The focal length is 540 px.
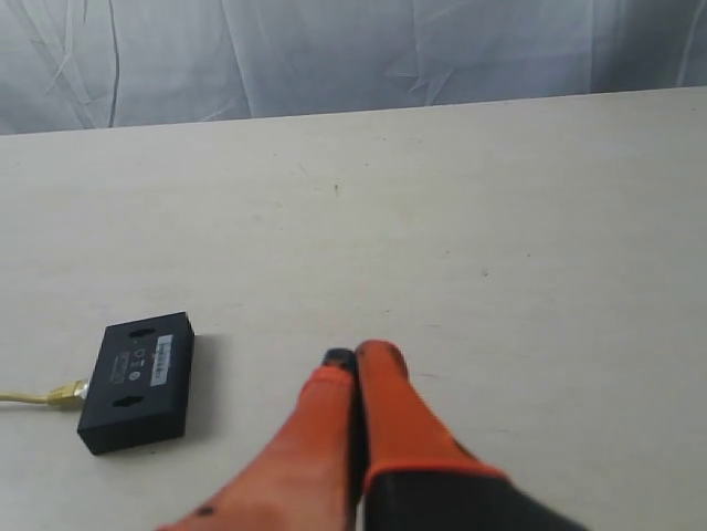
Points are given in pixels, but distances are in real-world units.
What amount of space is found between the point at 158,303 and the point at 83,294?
0.230 ft

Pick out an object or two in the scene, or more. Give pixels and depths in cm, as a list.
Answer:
- box [139, 382]: 32.4 cm

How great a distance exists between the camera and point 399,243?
44.8cm

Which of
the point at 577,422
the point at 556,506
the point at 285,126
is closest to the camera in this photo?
the point at 556,506

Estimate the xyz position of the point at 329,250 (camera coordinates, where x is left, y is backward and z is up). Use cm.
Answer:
(1.9, -45.2, -0.6)

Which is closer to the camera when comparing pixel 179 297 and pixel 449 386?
pixel 449 386

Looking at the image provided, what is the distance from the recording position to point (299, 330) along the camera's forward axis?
38.1 centimetres

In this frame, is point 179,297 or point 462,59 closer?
point 179,297

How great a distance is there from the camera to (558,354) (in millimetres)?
338

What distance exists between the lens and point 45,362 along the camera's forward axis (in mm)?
383

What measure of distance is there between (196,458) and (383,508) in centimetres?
27.3

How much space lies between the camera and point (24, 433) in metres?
0.335

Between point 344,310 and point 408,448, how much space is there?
31.6 centimetres

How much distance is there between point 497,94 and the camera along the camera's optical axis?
2.509 ft

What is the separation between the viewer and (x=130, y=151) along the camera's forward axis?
653mm

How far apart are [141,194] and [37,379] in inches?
9.50

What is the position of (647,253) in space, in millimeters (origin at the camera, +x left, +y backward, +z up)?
(-217, -403, -8)

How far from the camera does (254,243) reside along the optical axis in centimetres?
47.1
